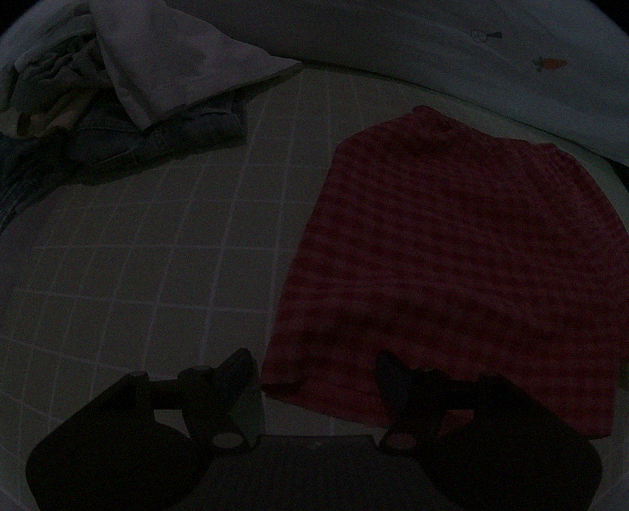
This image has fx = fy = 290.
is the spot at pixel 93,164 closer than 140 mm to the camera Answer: no
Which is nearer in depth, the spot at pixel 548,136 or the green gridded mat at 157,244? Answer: The green gridded mat at 157,244 is nearer.
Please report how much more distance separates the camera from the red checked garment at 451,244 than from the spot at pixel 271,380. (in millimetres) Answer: It's 64 mm deeper.
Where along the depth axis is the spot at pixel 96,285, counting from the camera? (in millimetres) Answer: About 169 mm.
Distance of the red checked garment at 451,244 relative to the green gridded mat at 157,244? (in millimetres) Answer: Around 219 mm.
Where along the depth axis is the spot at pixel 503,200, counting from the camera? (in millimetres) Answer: Close to 223 mm.
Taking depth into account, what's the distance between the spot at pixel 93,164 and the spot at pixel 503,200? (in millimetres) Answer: Around 390 mm, point to point.
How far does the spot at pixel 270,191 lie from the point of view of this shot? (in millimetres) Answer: The spot at pixel 270,191 sits about 224 mm away.
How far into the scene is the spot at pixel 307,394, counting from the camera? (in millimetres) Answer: It's roughly 147 mm from the lens.
